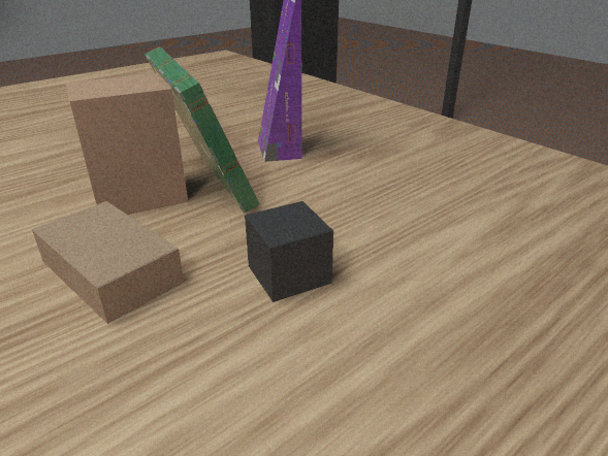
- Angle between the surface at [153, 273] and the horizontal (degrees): 90
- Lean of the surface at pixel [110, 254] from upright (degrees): 90
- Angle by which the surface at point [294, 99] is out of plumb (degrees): 0
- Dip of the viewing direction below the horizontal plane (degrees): 32
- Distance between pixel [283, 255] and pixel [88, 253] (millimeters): 140
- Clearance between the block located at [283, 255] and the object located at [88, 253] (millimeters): 51
